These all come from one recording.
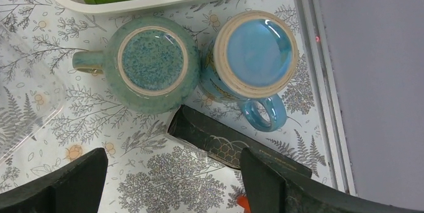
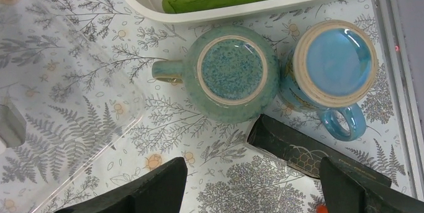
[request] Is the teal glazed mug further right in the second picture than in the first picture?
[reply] Yes
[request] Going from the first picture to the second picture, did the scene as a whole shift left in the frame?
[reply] No
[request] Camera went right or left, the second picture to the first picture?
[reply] Right
